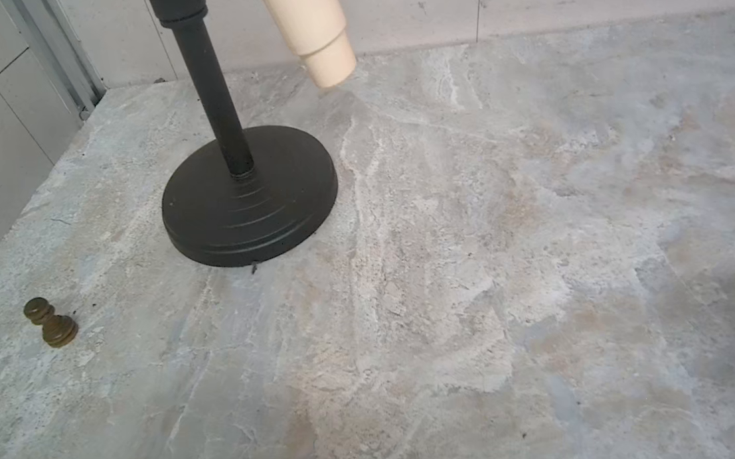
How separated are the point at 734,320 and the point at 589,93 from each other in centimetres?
17.5

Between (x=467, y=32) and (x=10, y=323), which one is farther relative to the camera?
(x=467, y=32)

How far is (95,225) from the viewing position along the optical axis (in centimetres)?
29.3

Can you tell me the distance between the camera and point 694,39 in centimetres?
34.5

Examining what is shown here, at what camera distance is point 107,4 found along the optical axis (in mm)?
400

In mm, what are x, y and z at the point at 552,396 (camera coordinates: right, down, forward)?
(75, 64, 184)

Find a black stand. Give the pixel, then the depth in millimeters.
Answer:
(250, 201), 268 millimeters

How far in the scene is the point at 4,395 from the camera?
0.703 ft

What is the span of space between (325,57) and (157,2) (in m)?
0.081

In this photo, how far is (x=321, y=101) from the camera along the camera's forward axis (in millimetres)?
357

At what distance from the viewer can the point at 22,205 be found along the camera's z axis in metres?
0.356

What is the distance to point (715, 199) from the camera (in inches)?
9.52

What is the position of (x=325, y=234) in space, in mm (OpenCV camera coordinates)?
(-26, 3, 261)

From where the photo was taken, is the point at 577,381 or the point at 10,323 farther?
the point at 10,323

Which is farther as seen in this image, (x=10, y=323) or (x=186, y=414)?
(x=10, y=323)

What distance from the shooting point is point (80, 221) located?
0.298 m

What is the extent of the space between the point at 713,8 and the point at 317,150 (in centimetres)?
37.6

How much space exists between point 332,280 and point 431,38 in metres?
0.279
